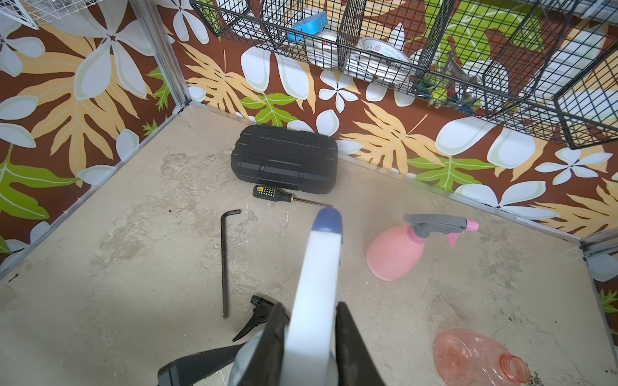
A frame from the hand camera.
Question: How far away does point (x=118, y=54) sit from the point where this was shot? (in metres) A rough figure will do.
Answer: roughly 0.50 metres

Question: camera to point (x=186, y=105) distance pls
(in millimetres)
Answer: roughly 697 millimetres

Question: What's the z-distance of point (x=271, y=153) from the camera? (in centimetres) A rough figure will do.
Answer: roughly 50 centimetres

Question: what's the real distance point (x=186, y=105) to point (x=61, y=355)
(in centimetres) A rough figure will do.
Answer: roughly 61 centimetres

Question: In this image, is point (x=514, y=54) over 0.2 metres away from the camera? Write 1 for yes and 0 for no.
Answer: 1

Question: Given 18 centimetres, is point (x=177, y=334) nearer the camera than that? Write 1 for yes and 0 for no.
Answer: 0

